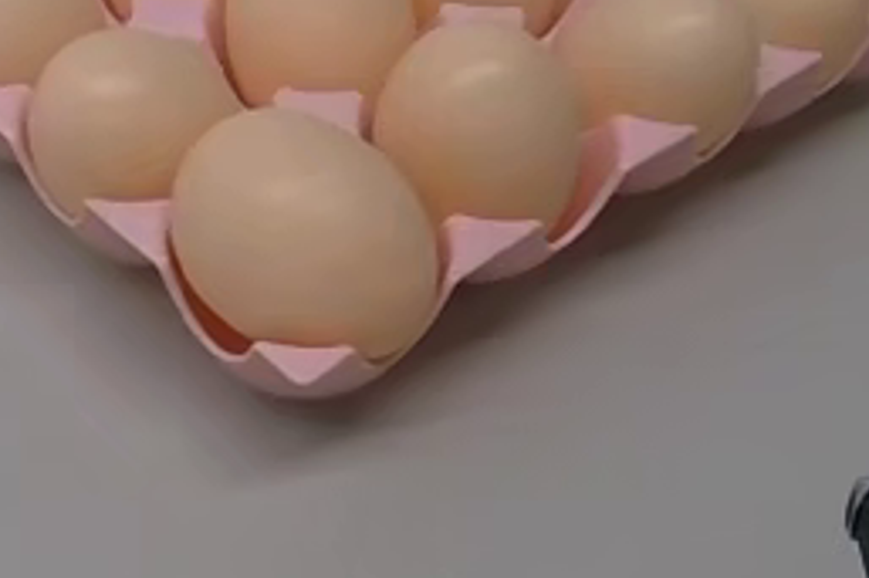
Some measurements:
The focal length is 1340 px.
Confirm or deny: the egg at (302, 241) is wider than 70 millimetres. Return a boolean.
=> False
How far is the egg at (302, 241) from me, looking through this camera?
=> Depth: 219 millimetres.
